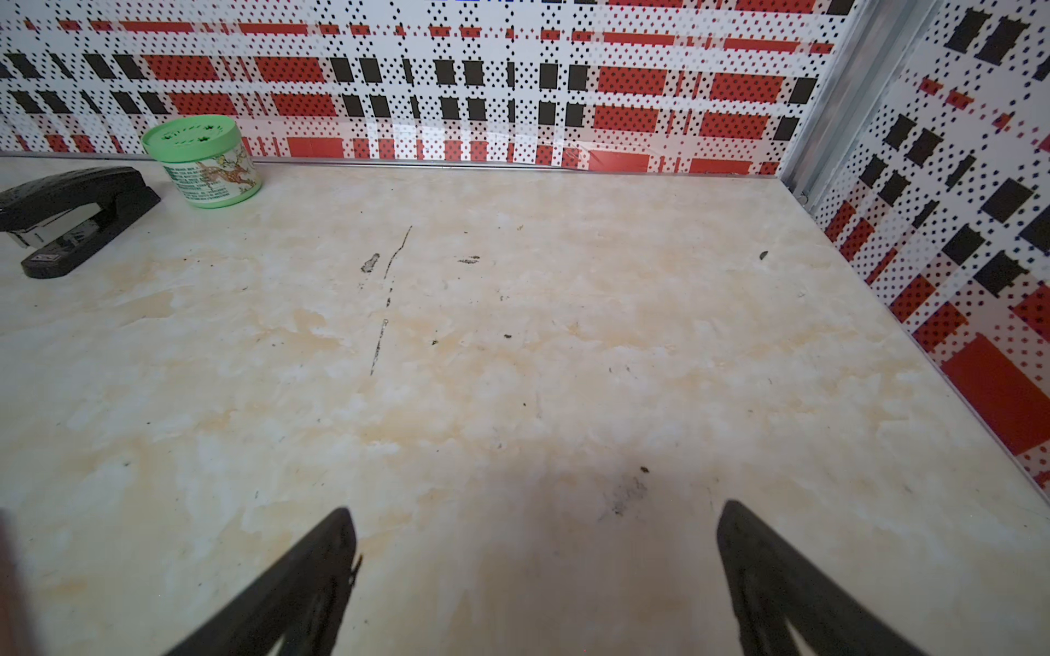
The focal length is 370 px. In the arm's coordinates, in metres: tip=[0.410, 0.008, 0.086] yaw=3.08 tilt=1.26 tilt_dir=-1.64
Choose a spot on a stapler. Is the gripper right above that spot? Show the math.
Stapler: pixel (107, 189)
Going straight down, the gripper lands at: (523, 600)
Error right in the picture ≈ -0.339 m
Error up in the picture ≈ 0.251 m
Picture right, in the arm's axes = (cos(yaw), sin(yaw)) = (cos(3.08), sin(3.08)) = (-0.998, 0.062)
Picture up, in the arm's axes = (-sin(yaw), cos(yaw)) = (-0.062, -0.998)
Move = error right × picture right + error up × picture up = -0.339 × (-0.998, 0.062) + 0.251 × (-0.062, -0.998) = (0.323, -0.272) m
New position = tip + move = (0.410, 0.008) + (0.323, -0.272) = (0.733, -0.264) m
Length of the move = √(0.323² + (-0.272)²) = 0.422 m
Lined up (within 0.02 m)? 0.422 ≥ 0.02, so no
